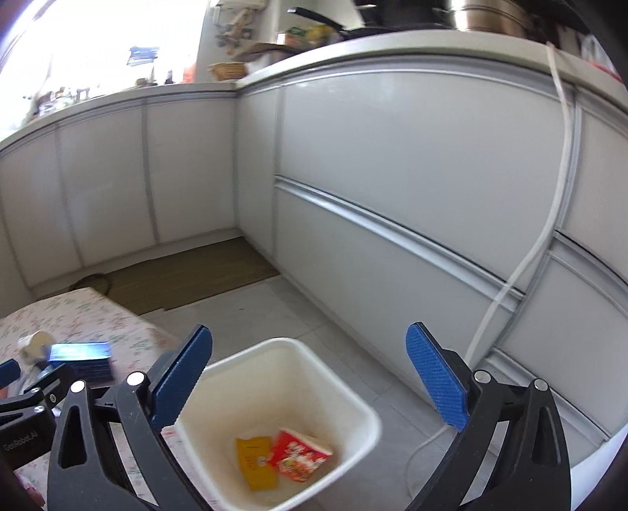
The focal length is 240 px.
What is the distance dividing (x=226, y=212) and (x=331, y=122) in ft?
2.461

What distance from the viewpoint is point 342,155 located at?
0.495 meters

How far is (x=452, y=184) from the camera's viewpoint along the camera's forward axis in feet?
1.047

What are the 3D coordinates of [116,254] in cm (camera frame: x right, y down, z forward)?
(-85.6, -2.6, 82.4)

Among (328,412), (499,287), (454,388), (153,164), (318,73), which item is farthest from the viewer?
(153,164)

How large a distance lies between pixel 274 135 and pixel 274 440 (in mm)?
815

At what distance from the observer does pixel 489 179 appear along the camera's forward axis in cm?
26.6

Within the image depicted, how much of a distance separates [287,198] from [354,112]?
351mm

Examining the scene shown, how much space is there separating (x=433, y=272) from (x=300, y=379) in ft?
0.967

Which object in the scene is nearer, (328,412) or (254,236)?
(328,412)

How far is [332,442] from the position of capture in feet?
1.180

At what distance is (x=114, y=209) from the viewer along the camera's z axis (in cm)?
74.2

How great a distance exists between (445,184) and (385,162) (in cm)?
12.7

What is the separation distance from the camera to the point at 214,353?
2.041ft

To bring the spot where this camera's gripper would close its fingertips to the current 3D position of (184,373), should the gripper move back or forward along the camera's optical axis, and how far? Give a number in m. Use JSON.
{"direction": "back", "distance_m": 0.055}

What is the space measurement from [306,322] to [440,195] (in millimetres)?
565

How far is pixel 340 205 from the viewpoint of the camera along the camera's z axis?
0.544 meters

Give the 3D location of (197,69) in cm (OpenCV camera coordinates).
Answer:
(-69.1, -117.7, 103.0)

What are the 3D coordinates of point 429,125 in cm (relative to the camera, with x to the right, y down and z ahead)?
(19.7, -22.0, 31.5)

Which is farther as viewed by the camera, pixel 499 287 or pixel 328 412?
pixel 328 412

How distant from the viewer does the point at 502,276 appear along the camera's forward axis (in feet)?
0.922

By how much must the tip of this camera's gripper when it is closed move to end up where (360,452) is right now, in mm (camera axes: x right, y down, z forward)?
(59, 188, 84)

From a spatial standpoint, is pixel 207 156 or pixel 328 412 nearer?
pixel 328 412

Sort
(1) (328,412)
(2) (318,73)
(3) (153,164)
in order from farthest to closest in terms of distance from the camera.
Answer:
1. (3) (153,164)
2. (2) (318,73)
3. (1) (328,412)

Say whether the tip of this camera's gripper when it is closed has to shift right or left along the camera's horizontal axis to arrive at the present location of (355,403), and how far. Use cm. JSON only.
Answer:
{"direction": "right", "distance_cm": 6.0}

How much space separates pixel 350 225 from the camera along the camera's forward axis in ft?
1.749

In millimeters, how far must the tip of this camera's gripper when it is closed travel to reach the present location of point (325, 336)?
621
